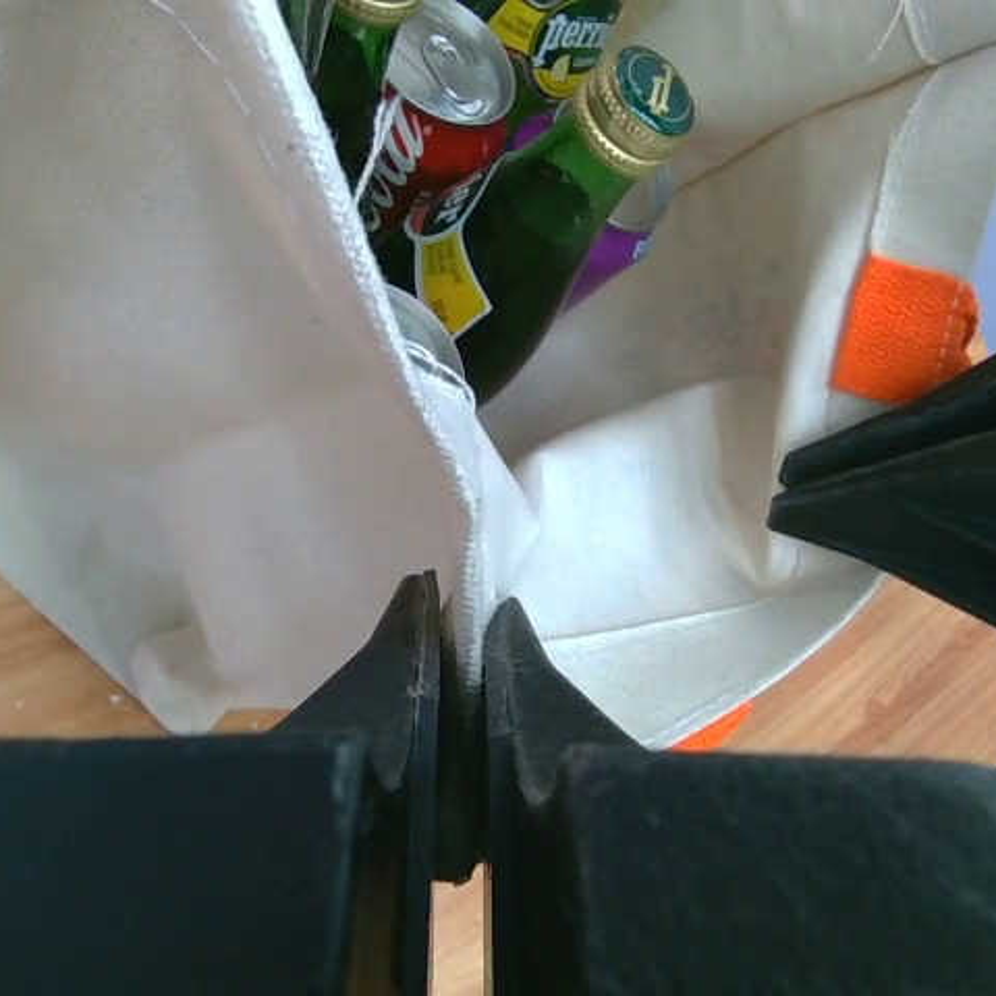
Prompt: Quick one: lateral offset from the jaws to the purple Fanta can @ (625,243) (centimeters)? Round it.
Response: It's 5 cm right.

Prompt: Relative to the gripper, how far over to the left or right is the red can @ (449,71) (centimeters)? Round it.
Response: Should be 1 cm left.

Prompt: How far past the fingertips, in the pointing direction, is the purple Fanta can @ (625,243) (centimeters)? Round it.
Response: Still 18 cm.

